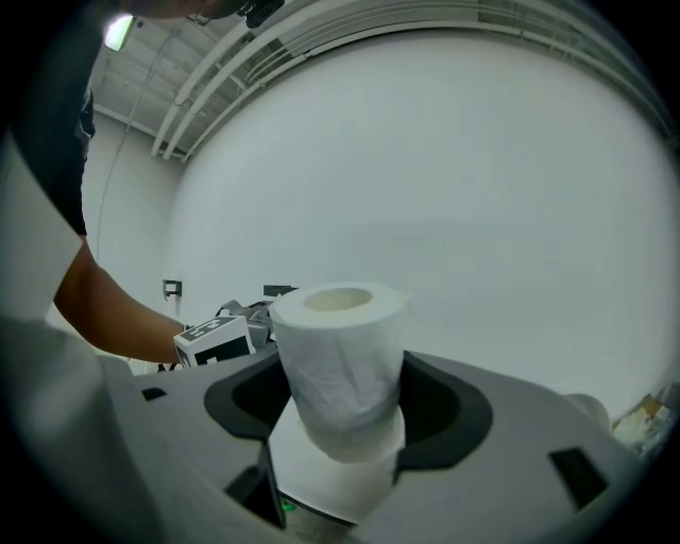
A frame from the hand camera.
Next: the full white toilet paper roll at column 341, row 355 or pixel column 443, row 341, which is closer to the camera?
The full white toilet paper roll at column 341, row 355.
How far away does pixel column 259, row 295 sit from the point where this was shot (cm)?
44.5 cm.
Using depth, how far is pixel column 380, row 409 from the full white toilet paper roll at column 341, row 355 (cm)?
5.2 cm.
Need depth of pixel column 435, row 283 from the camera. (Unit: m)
0.273 m.
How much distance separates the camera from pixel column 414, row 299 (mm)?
285 mm.
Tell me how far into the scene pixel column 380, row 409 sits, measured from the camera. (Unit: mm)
78 mm.
